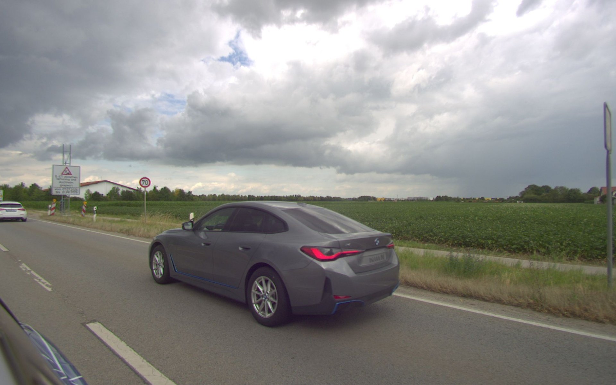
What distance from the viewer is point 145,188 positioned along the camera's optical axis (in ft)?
58.8

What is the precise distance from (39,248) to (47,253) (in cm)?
152

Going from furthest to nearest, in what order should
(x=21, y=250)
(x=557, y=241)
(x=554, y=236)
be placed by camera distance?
(x=554, y=236) > (x=557, y=241) > (x=21, y=250)

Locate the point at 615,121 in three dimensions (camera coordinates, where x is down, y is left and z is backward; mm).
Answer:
(-1147, -5240, -5366)

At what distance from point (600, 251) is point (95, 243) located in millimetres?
16563

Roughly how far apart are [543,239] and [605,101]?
768 centimetres

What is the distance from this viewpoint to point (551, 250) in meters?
10.4

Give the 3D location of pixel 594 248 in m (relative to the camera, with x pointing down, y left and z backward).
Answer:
(1.69, -8.97, -9.85)

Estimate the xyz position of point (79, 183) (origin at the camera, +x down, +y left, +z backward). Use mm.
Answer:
(-707, 19976, -28525)

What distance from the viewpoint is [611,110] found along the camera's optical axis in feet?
16.0

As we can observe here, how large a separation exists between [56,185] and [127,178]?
15204mm

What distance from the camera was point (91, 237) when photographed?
45.0 feet

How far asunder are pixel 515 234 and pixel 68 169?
32897mm

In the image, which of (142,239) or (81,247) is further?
(142,239)

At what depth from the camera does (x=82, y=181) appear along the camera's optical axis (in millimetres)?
28685

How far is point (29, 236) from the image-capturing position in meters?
13.8

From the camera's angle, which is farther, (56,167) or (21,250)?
(56,167)

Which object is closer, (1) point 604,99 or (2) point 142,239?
(1) point 604,99

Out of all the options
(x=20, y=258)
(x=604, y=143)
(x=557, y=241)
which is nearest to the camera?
(x=604, y=143)

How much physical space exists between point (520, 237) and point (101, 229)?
19148 millimetres

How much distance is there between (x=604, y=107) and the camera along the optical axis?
4730 millimetres

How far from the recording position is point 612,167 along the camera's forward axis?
16.4ft

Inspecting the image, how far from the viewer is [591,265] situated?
9103 millimetres
